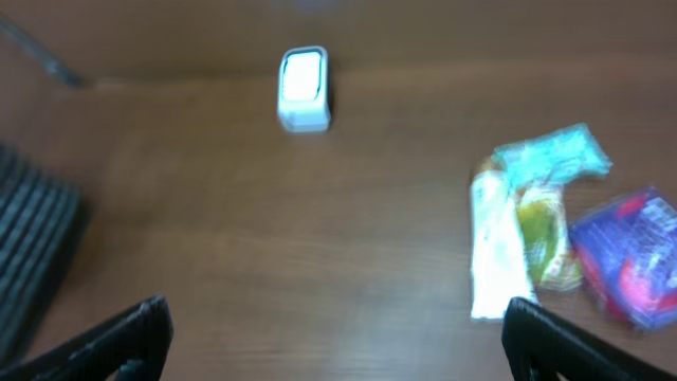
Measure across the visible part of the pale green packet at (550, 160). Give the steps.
True size ≈ 13.1 cm
Opposite edges: (506, 173), (599, 147)
Size in pixels = √((599 − 506)² + (173 − 147)²) = 97 px
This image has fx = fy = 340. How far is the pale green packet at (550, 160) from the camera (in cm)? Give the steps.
Distance from the camera = focal length × true size ÷ size in pixels = 340 × 13.1 ÷ 97 = 45.9 cm
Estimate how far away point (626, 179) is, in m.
0.48
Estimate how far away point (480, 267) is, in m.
0.45
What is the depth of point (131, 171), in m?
0.73
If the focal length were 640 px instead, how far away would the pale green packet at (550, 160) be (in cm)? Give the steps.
Distance from the camera = focal length × true size ÷ size in pixels = 640 × 13.1 ÷ 97 = 86.4 cm
